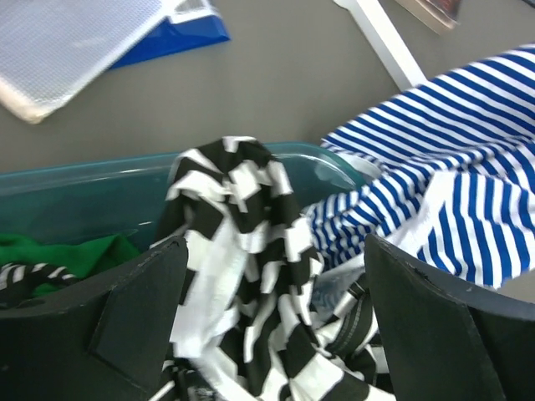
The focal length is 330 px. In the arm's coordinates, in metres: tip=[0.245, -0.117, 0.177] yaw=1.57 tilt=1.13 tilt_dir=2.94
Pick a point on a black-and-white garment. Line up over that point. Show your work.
Black-and-white garment: pixel (234, 209)
Spot straight below the gripper: (240, 250)
Error right in the image ≈ -0.006 m
Error up in the image ≈ 0.024 m
Image right, in the arm's axes = (cos(yaw), sin(yaw)) = (cos(1.57), sin(1.57)) = (0.001, 1.000)
Image up, in the arm's axes = (-sin(yaw), cos(yaw)) = (-1.000, 0.001)
Move = error right * image right + error up * image up = -0.006 * (0.001, 1.000) + 0.024 * (-1.000, 0.001) = (-0.024, -0.006) m
New position = tip + move = (0.245, -0.117) + (-0.024, -0.006) = (0.221, -0.123) m
Length of the move = sqrt((-0.024)^2 + (-0.006)^2) = 0.025 m
Lined up before moving (within 0.02 m)? 0.025 >= 0.02, so no
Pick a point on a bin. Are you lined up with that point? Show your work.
Bin: pixel (76, 180)
Spot straight below the gripper: (240, 250)
Error right in the image ≈ -0.097 m
Error up in the image ≈ 0.041 m
Image right, in the arm's axes = (cos(yaw), sin(yaw)) = (cos(1.57), sin(1.57)) = (0.001, 1.000)
Image up, in the arm's axes = (-sin(yaw), cos(yaw)) = (-1.000, 0.001)
Move = error right * image right + error up * image up = -0.097 * (0.001, 1.000) + 0.041 * (-1.000, 0.001) = (-0.041, -0.097) m
New position = tip + move = (0.245, -0.117) + (-0.041, -0.097) = (0.204, -0.214) m
Length of the move = sqrt((-0.041)^2 + (-0.097)^2) = 0.105 m
Lined up (within 0.02 m)? 0.105 >= 0.02, so no
